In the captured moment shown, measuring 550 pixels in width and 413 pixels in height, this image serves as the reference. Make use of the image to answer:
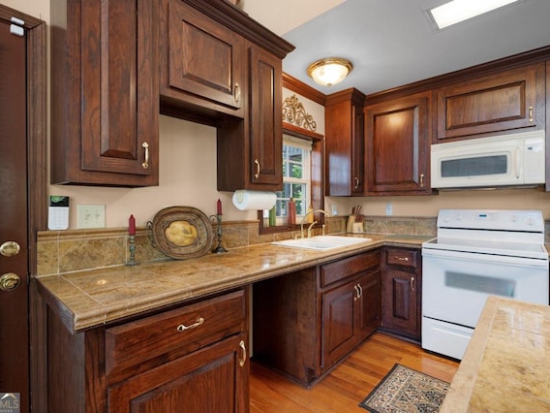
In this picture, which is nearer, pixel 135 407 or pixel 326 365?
pixel 135 407

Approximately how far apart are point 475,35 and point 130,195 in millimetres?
2406

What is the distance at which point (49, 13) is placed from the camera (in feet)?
4.17

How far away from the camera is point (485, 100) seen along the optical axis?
96.2 inches

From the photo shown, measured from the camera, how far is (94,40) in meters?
1.17

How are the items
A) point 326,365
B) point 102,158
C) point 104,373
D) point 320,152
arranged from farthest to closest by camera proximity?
point 320,152 > point 326,365 > point 102,158 > point 104,373

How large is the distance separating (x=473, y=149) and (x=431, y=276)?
1.12m

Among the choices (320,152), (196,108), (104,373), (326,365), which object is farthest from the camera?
(320,152)

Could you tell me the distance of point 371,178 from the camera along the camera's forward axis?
308cm

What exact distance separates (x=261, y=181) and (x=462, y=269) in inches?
66.4

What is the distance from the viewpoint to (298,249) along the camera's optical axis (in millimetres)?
2117

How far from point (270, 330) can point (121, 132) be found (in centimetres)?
164

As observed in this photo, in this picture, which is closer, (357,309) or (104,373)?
(104,373)

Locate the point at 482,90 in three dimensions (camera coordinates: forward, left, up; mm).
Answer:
(2451, -1724, 962)

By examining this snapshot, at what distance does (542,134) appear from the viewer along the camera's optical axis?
7.25 feet

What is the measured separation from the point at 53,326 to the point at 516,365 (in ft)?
5.03

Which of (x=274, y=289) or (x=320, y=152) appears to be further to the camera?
(x=320, y=152)

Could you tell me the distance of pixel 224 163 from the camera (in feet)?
6.37

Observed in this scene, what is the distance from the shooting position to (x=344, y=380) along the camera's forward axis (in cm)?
199

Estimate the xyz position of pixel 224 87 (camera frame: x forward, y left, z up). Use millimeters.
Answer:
(1622, 286, 665)

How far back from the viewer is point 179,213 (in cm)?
173

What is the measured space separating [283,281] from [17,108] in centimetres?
170

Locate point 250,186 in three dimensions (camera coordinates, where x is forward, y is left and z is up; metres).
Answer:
(1.84, 0.16, 0.13)
